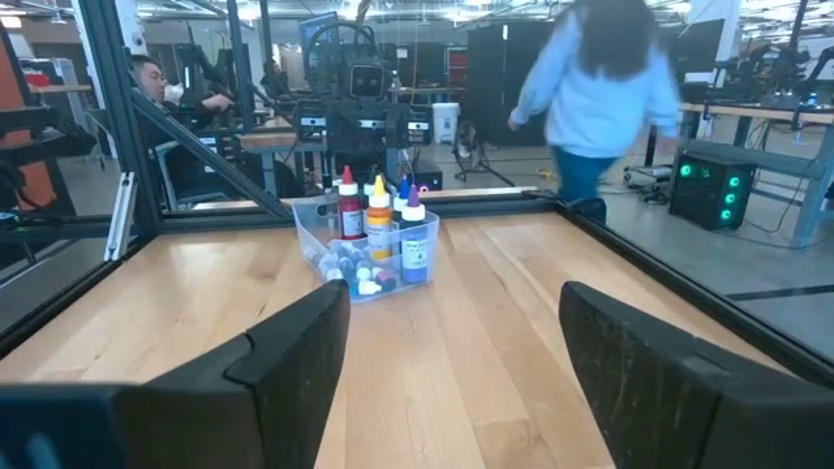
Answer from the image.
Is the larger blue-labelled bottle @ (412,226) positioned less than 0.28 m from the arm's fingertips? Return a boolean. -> False
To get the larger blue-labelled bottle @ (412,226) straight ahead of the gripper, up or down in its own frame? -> Down
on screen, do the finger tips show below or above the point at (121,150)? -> Below
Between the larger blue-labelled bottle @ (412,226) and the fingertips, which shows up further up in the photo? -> The larger blue-labelled bottle @ (412,226)
